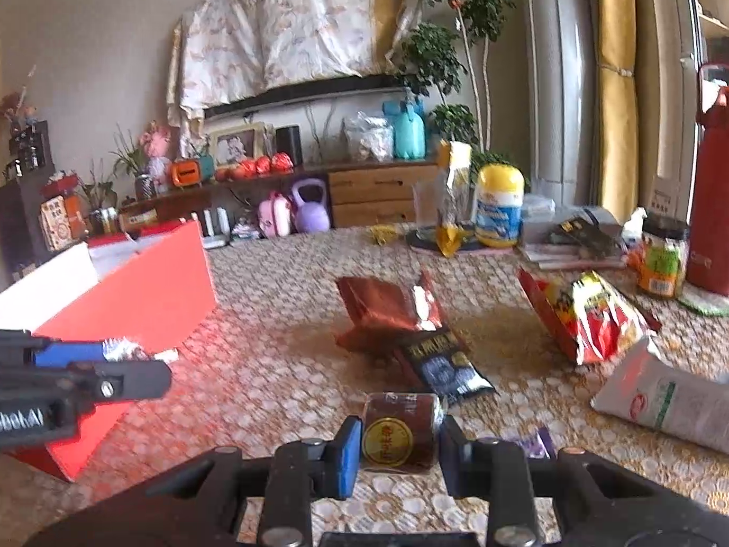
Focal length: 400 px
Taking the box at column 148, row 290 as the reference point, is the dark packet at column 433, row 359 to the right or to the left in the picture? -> Right.
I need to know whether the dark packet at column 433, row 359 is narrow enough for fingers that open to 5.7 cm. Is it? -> Yes.
